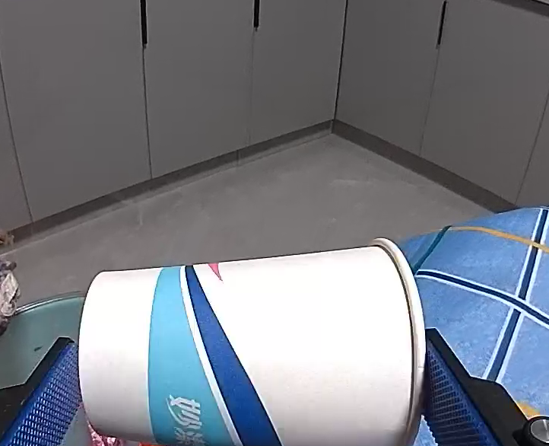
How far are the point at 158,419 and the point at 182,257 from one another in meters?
1.174

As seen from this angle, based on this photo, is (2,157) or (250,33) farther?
(250,33)

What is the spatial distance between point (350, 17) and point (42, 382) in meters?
1.788

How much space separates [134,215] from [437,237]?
1.175m

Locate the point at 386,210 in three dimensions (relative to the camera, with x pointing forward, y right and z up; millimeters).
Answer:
(1511, 368, 40)

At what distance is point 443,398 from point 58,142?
4.045 ft

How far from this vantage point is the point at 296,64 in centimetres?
160.8

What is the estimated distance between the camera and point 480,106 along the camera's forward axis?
1.401 m

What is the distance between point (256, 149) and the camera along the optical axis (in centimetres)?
172.4

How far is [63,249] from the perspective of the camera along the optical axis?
1235 mm

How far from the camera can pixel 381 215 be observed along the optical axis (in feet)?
4.895

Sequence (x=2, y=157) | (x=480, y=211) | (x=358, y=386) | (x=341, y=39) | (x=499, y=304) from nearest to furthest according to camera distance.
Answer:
(x=358, y=386), (x=499, y=304), (x=2, y=157), (x=480, y=211), (x=341, y=39)

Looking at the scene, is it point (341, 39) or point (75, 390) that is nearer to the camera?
point (75, 390)

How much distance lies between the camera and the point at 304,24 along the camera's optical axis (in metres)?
1.539

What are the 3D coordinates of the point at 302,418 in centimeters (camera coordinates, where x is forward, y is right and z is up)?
(10.7, 0.7, -4.7)

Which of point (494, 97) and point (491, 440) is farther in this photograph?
point (494, 97)

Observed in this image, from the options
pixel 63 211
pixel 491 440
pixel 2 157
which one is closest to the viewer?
pixel 491 440

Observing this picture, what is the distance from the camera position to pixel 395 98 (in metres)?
1.648

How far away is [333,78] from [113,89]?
917 mm

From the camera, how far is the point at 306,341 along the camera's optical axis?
0.109m

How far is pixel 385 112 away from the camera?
170.6 cm

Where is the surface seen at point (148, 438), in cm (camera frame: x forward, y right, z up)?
(11.5, -3.3, -5.9)

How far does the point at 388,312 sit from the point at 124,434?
0.257ft
